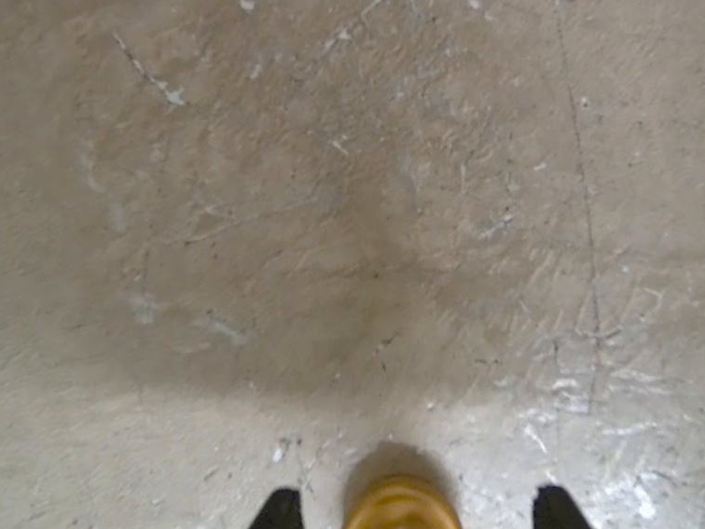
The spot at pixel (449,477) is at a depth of 139 millimeters.
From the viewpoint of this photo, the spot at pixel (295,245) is 133 millimeters away.
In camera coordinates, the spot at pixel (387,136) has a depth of 127 millimeters.
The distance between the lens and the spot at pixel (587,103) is 122 millimeters.
